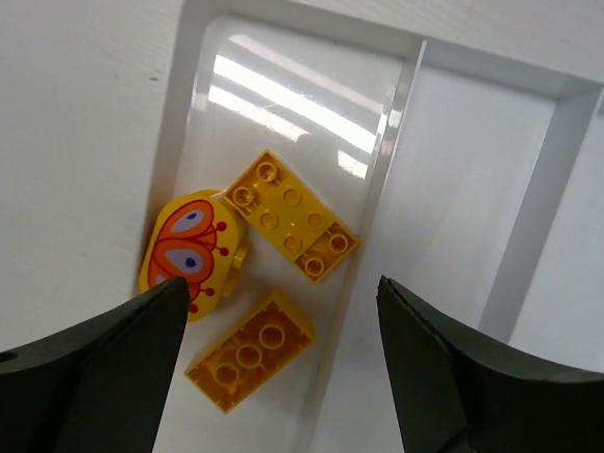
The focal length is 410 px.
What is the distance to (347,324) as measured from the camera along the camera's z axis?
0.225 metres

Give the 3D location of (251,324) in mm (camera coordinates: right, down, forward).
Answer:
(-26, 50, 204)

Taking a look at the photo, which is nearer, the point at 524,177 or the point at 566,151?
the point at 566,151

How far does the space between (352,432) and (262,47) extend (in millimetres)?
219

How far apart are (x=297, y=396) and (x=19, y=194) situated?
7.51 inches

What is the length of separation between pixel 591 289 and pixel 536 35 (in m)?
0.137

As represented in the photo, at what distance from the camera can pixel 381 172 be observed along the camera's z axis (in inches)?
8.06

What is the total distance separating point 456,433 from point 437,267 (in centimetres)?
15.0

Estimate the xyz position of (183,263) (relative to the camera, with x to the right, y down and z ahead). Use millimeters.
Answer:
(-55, 17, 188)

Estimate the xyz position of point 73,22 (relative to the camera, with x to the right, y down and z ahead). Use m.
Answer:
(-0.114, -0.102, 0.203)

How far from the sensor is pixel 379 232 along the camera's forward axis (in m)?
0.217

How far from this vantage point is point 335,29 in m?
0.188

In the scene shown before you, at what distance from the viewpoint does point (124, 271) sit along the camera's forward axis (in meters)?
0.223

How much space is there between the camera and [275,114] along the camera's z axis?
8.18 inches

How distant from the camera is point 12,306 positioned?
0.746 ft

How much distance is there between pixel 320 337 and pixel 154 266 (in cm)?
9.8

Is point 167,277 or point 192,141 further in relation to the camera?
point 192,141

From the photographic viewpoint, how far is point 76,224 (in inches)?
8.64

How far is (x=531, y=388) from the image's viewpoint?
0.174 feet

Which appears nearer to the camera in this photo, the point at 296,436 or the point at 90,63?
the point at 90,63

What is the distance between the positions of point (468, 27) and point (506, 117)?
0.048 m
